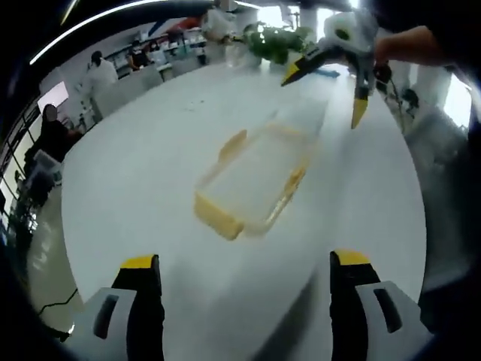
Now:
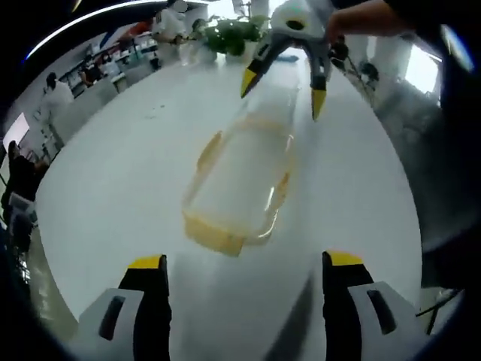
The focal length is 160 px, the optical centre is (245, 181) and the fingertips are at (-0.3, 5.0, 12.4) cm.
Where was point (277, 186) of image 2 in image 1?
[285, 184]
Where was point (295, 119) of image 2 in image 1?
[321, 132]
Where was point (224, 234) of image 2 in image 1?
[227, 218]
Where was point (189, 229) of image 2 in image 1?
[198, 209]
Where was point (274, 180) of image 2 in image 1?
[286, 181]
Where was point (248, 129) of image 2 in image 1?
[274, 133]
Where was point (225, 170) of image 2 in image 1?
[244, 164]
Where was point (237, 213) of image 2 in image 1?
[244, 203]
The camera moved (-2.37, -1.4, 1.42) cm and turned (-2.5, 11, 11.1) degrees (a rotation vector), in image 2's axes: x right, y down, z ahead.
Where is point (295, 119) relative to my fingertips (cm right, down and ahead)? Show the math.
Match in image 1: (321, 132)
Lens distortion: too large to triangulate
Estimated depth ≈ 28.0 cm
Right of the camera ≈ 9.7 cm
Down from the camera ≈ -11.7 cm
Offset = (right, down, depth) - fingertips = (9.7, -11.7, 28.0) - (-0.3, 5.0, 12.4) = (10.0, -16.7, 15.6) cm
Is that point where the fingertips would close? no
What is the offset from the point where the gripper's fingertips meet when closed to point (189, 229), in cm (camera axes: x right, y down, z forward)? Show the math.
Match in image 1: (198, 209)
Lens distortion: too large to triangulate
Estimated depth ≈ 16.0 cm
Right of the camera ≈ -6.0 cm
Down from the camera ≈ 5.3 cm
Offset = (right, down, depth) - fingertips = (-6.0, 5.3, 16.0) - (-0.3, 5.0, 12.4) = (-5.7, 0.3, 3.6) cm
Is that point where the fingertips would close? no
